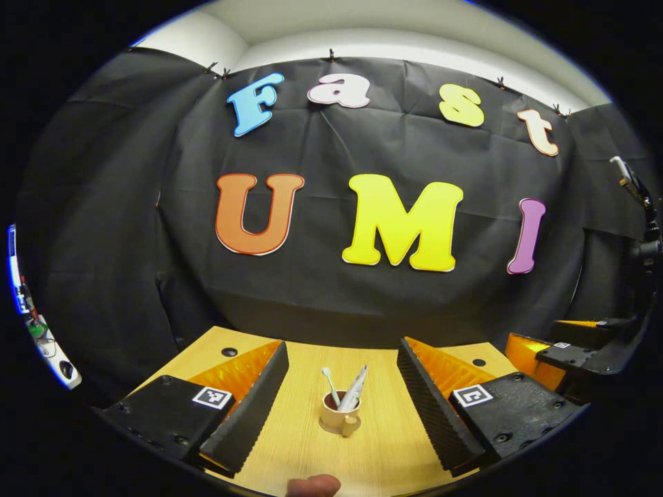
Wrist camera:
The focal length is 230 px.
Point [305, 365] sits 0.564 meters from the camera.
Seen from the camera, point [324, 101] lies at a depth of 0.592 meters.
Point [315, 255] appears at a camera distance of 0.649 meters.
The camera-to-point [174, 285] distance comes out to 0.647 meters.
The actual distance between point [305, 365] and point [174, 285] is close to 0.556 meters.
